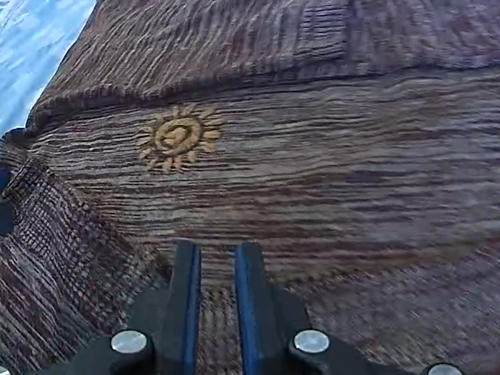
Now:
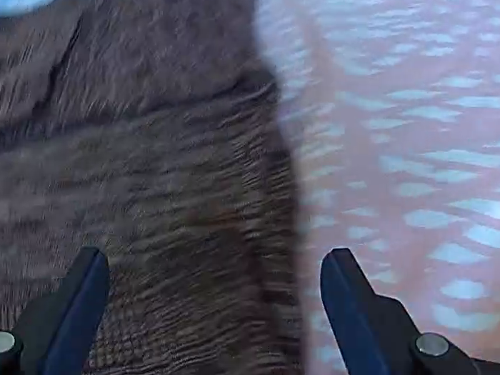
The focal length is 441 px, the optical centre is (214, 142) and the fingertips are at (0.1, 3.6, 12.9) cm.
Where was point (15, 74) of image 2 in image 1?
[295, 5]
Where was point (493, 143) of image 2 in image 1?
out of view
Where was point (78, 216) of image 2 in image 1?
[435, 172]
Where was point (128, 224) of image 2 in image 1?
[497, 186]
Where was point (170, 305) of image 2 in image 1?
out of view
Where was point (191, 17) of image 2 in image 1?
out of view
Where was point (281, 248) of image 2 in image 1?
out of view
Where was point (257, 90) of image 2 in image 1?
out of view
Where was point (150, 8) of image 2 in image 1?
out of view
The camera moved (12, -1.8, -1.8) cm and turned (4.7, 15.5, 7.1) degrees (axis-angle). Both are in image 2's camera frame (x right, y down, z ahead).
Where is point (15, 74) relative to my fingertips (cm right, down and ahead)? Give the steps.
Same point in image 1: (295, 5)
Lens distortion: too large to triangulate
Depth by eye ≈ 32.3 cm
Right of the camera ≈ -15.8 cm
Down from the camera ≈ -5.4 cm
From the fingertips = (right, down, depth) - fingertips = (-15.8, -5.4, 32.3) - (0.1, 3.6, 12.9) = (-15.9, -9.0, 19.4) cm
Between the fingers? no
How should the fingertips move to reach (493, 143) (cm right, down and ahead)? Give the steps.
Same point in image 1: out of view, so can't triangulate
Depth by eye ≈ 17.6 cm
Right of the camera ≈ 13.0 cm
Down from the camera ≈ 0.0 cm
From the fingertips = (right, down, depth) - fingertips = (13.0, 0.0, 17.6) - (0.1, 3.6, 12.9) = (12.9, -3.6, 4.7) cm
Between the fingers? no
